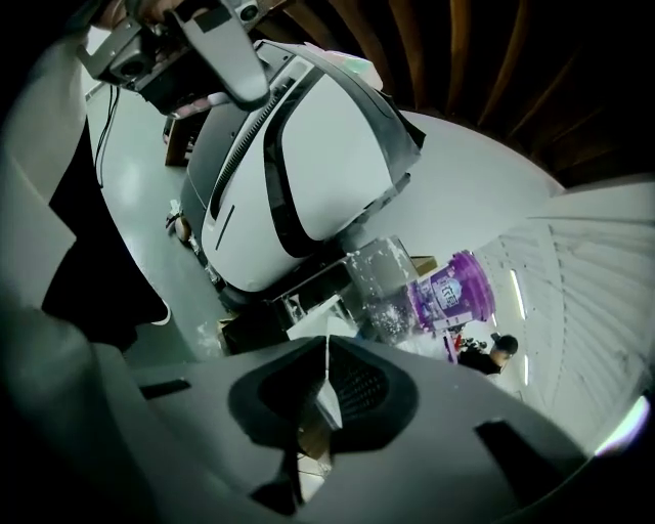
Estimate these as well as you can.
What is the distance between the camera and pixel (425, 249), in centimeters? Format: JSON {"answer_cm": 136.9}
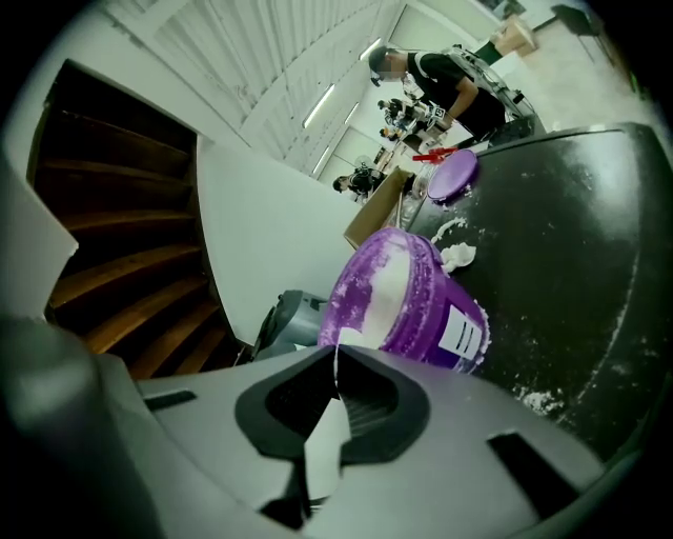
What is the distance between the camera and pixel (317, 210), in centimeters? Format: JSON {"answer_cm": 131.5}
